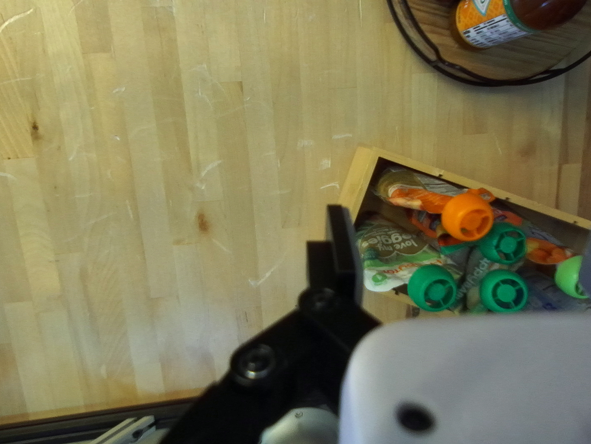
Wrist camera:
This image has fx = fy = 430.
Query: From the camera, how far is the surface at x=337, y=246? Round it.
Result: The camera is 14 cm from the surface at x=337, y=246.
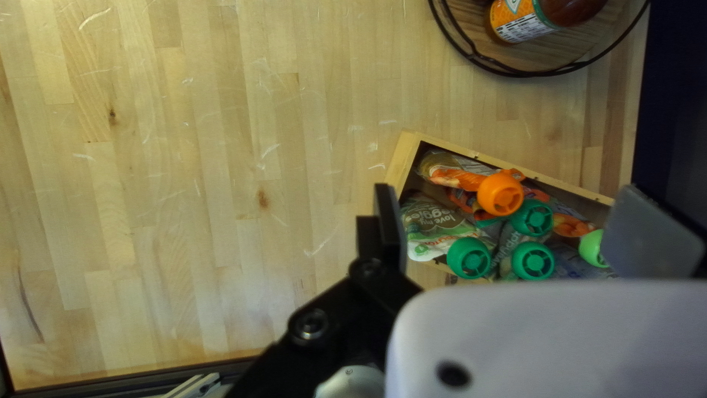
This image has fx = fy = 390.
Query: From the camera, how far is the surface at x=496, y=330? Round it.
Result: The camera is 8 cm from the surface at x=496, y=330.
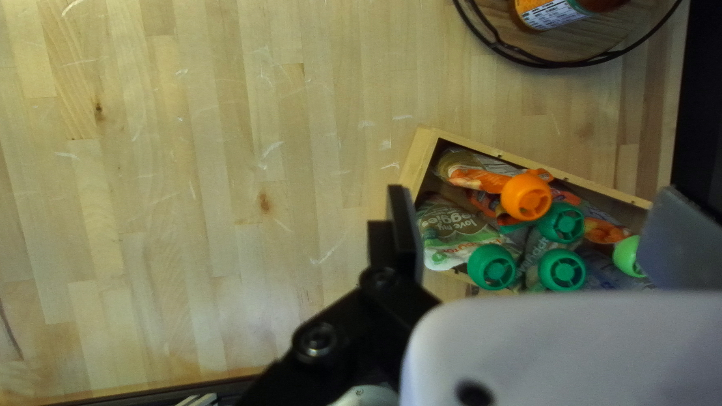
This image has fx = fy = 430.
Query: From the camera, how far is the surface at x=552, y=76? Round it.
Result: The camera is 45 cm from the surface at x=552, y=76.
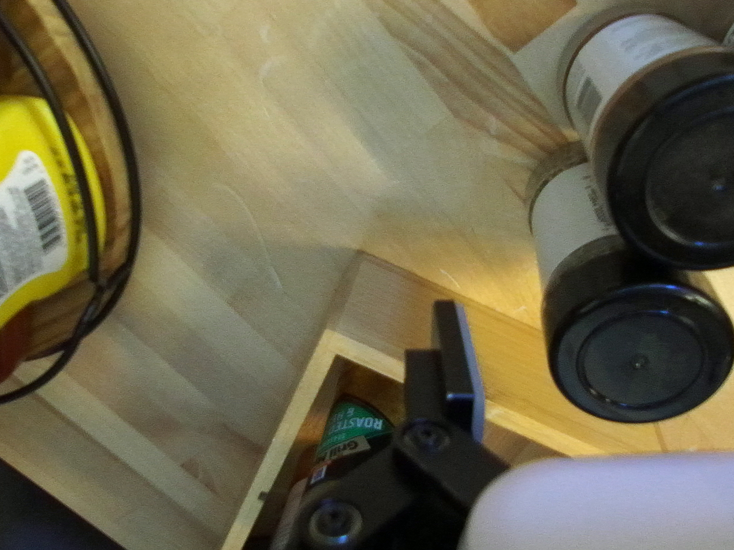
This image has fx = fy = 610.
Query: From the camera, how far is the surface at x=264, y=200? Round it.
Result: The camera is 27 cm from the surface at x=264, y=200.
